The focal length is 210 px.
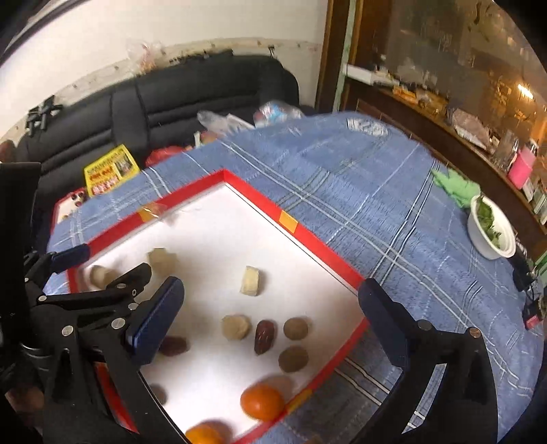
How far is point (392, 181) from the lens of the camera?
0.34m

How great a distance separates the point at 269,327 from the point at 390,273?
160mm

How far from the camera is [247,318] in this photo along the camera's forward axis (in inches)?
7.08

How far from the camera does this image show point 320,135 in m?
0.43

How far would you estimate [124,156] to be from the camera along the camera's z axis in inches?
26.90

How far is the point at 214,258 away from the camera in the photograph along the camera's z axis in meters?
0.22

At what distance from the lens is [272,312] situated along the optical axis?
186 millimetres

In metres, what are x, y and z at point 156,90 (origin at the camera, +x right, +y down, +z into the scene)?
(-0.564, -0.658, 0.777)

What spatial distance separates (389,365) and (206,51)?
144.0cm

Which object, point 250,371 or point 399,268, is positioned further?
point 399,268

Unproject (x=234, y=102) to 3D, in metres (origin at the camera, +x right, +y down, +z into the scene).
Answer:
(-0.196, -0.646, 0.985)

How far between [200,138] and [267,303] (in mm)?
833

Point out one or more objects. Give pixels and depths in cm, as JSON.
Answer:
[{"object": "red-rimmed tray", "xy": [321, 246], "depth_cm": 21.1}]

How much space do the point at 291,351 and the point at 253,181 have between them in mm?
240

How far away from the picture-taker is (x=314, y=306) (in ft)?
0.63

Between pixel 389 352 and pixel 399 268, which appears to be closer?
pixel 389 352

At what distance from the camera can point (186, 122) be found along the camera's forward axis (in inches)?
35.49
